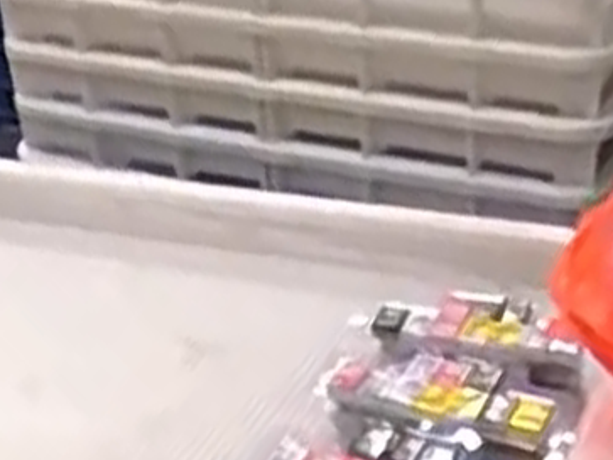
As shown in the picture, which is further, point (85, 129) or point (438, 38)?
point (85, 129)

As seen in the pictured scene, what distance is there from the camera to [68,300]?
0.870 meters

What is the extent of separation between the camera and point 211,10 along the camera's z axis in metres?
1.071

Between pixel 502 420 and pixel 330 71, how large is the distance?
479 millimetres

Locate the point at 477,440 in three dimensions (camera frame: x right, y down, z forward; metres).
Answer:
(0.084, 0.104, 0.628)

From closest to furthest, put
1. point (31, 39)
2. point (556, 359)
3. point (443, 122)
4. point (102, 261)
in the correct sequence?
1. point (556, 359)
2. point (102, 261)
3. point (443, 122)
4. point (31, 39)

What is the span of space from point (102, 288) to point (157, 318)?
64 mm

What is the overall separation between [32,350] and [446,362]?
0.289 m

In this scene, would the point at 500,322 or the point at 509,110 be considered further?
the point at 509,110

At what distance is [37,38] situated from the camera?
3.857 ft

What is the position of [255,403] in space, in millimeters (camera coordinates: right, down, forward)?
(-28, 96, 706)

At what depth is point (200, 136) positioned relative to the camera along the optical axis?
3.769 feet

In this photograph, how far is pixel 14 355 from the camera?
83.1cm

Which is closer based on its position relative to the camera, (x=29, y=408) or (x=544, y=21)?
(x=29, y=408)

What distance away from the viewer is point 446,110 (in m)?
1.011

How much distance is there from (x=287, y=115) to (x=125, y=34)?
0.166 m

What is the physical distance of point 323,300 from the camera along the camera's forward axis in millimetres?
791

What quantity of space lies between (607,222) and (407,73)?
0.456 m

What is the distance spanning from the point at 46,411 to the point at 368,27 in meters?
0.426

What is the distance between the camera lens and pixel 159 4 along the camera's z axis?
3.557ft

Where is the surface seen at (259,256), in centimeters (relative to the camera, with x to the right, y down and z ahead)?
(-3.2, 1.8, 86.8)

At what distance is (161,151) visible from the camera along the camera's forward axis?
3.855 ft

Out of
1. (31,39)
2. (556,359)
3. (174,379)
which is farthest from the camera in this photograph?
(31,39)
